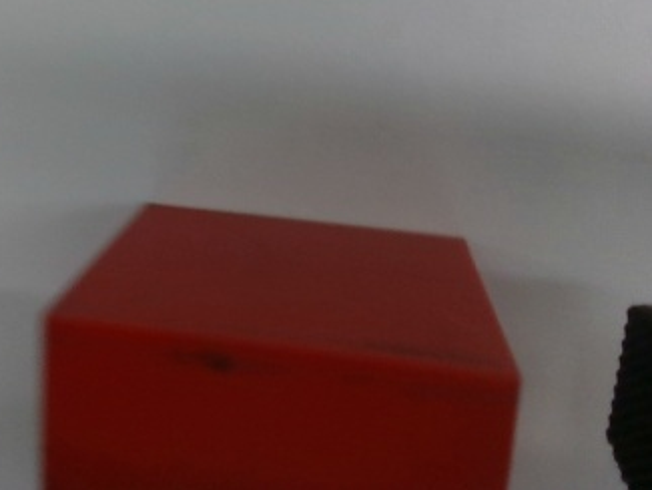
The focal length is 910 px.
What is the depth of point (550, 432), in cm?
14.9
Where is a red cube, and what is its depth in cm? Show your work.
Pixel: (277, 358)
Edge pixels: (45, 351), (510, 351)
Apparent span = 510 - 45 = 465 px
True span ≈ 6.0 cm
Distance = focal length * true span / apparent span = 910 * 6.0 / 465 = 11.7 cm
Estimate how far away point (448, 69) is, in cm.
14.0
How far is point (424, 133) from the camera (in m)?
0.142
